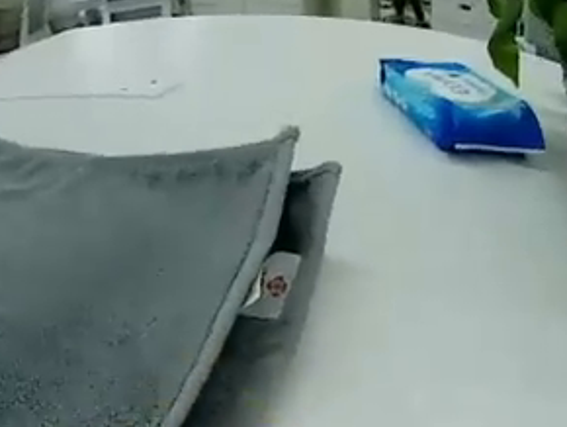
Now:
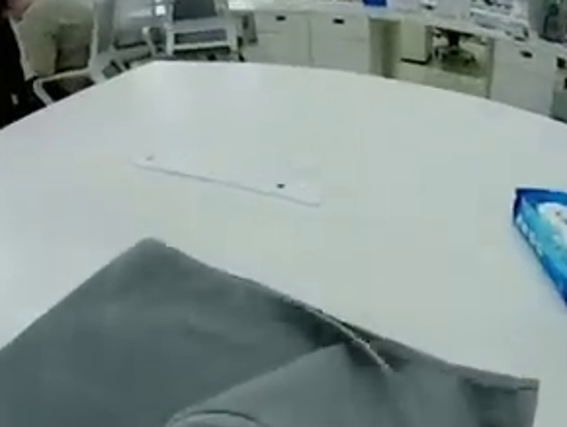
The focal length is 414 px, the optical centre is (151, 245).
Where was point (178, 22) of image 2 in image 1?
[113, 2]
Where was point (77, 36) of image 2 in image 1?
[8, 20]
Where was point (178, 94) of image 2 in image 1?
[75, 48]
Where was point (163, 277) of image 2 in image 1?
out of view
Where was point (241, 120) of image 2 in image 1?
[120, 55]
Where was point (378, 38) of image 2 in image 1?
[314, 4]
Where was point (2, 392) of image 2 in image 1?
out of view
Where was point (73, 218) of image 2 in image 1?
out of view
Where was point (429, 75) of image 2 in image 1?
hidden
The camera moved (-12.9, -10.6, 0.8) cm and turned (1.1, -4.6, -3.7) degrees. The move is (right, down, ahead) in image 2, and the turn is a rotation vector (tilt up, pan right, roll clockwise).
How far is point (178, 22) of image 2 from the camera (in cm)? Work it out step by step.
Same point in image 1: (113, 2)
Lens distortion: too large to triangulate
Depth ≈ 241.2 cm
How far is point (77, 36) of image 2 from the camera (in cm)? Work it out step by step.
Same point in image 1: (8, 20)
Lens distortion: too large to triangulate
Depth ≈ 172.1 cm
